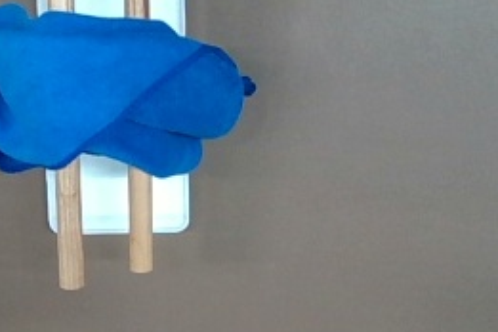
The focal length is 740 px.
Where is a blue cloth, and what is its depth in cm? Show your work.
Location: (56, 86)
Opposite edges: (95, 153), (100, 17)
Span in the image = sqrt((100 - 95)**2 + (153 - 17)**2) = 136 px
Real span ~ 7.5 cm
Depth = focal length * real span / span in the image = 740 * 7.5 / 136 = 40.8 cm
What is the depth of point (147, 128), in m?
0.445
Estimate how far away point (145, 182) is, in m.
0.461
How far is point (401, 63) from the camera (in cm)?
54.6
